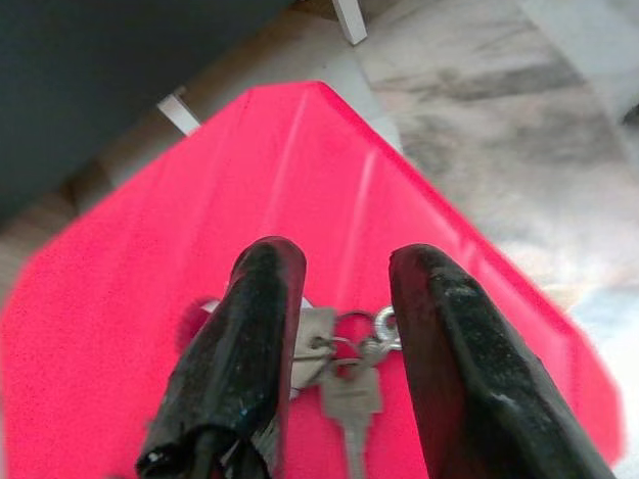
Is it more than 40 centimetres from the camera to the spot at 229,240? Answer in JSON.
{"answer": false}
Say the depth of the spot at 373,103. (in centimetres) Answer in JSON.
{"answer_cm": 81.3}
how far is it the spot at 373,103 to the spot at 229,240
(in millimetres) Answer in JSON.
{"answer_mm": 657}
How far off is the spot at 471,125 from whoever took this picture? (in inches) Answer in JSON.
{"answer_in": 27.9}
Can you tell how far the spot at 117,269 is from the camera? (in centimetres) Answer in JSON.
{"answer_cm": 25.3}
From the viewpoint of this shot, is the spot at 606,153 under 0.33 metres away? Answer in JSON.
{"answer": false}
